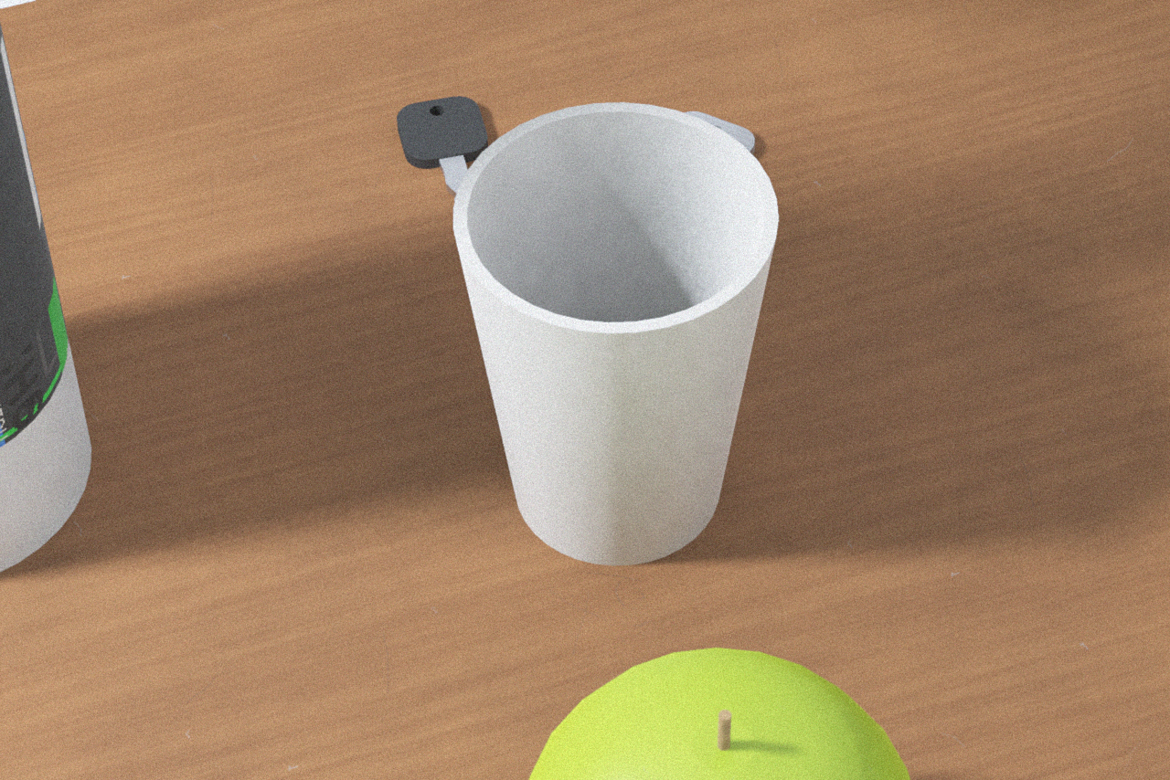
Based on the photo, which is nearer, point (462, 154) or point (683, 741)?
point (683, 741)

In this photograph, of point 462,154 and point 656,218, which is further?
point 462,154

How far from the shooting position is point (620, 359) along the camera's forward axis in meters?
0.618

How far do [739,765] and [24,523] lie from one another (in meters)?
0.208

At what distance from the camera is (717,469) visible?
676mm

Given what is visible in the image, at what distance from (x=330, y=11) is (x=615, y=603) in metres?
0.224

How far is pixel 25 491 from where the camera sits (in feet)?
2.218

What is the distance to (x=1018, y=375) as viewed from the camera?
0.724m

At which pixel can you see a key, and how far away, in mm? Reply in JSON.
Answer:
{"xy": [442, 136], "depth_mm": 779}

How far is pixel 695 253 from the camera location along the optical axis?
673mm

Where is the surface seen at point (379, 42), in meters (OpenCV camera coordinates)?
(-0.057, -0.097, 0.810)

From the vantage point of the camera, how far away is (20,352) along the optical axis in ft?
2.131

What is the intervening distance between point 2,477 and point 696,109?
22.6cm

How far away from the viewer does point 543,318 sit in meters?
0.613

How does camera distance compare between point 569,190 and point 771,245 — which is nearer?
point 771,245

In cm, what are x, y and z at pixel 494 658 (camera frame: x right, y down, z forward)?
(-2.1, 6.2, 66.9)

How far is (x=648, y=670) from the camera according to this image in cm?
58.2

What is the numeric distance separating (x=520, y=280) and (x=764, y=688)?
141 millimetres
